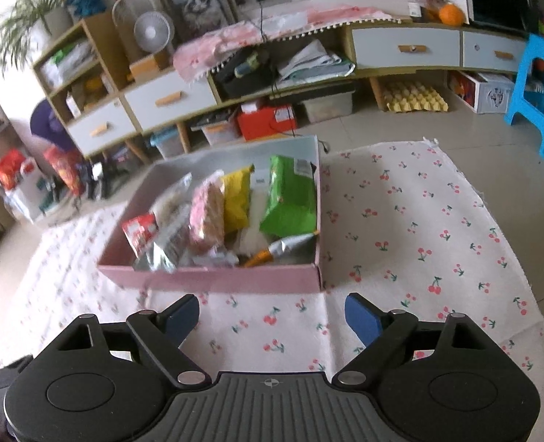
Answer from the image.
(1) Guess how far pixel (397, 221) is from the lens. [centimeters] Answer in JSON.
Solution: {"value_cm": 26.4}
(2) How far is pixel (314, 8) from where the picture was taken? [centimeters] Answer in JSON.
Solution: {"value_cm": 79.7}
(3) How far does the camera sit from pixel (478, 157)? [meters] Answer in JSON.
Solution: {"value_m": 0.734}
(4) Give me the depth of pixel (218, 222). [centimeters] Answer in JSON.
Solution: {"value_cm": 26.6}
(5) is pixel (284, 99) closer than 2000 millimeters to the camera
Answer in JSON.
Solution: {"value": true}
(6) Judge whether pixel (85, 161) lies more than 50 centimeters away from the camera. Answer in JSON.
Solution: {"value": true}
